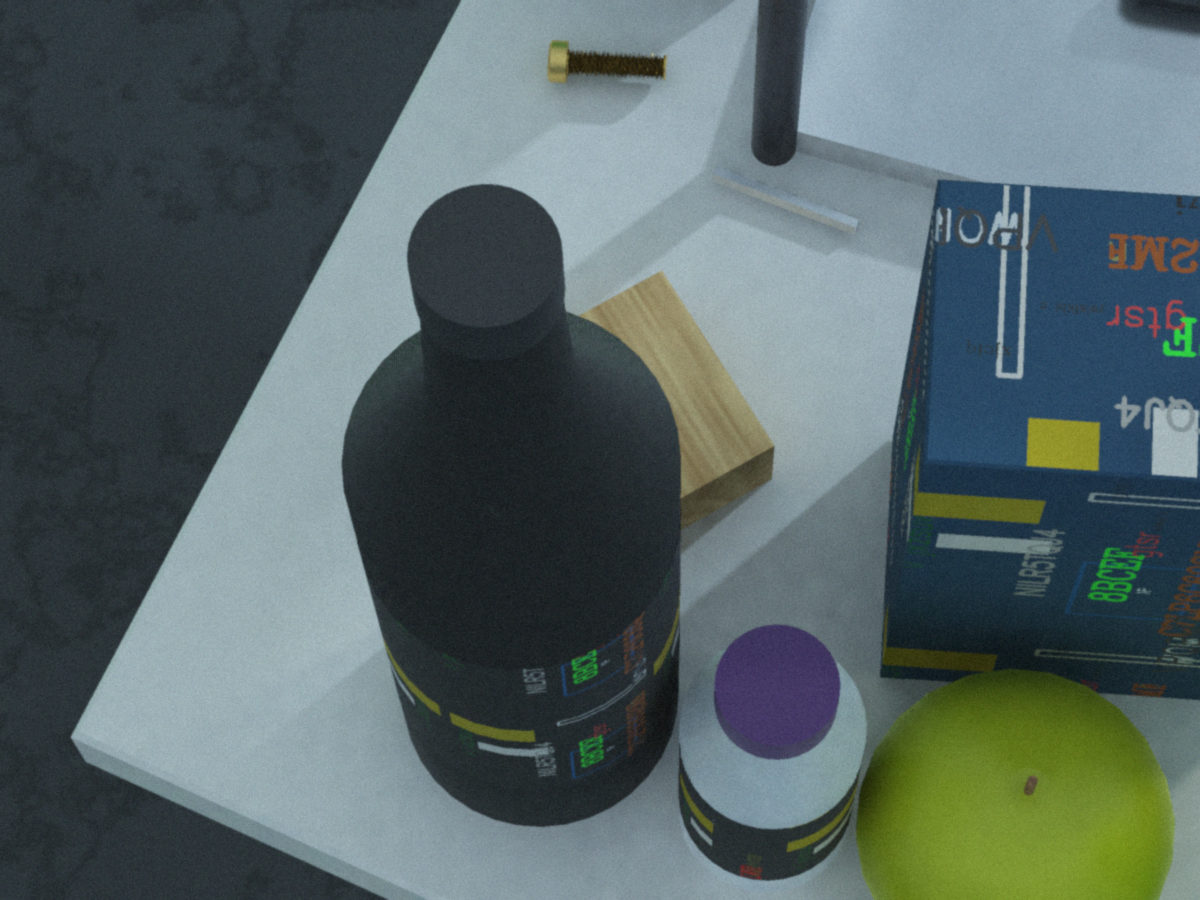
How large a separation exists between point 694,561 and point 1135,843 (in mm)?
159

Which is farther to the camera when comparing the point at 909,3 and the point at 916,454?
the point at 909,3

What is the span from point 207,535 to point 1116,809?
269 mm

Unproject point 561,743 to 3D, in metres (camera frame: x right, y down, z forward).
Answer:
(-0.010, 0.073, 0.845)

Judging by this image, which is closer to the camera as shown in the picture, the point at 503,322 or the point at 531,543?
the point at 503,322

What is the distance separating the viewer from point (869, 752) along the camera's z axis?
0.928 metres

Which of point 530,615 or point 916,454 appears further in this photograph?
point 916,454

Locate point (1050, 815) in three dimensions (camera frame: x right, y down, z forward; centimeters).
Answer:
(11.2, 9.1, 84.4)

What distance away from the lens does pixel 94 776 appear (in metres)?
1.620

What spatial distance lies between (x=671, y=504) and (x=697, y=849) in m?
0.179

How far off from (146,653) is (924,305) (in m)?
0.254

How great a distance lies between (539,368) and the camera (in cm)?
67.8

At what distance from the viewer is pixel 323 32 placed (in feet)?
5.754

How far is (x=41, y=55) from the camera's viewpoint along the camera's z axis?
5.749ft

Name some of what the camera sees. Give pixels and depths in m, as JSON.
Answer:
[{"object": "bottle", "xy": [769, 760], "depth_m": 0.820}]

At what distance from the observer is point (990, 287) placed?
0.786 meters

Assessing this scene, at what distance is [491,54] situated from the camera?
1003 mm

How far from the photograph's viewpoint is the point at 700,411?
3.064 feet
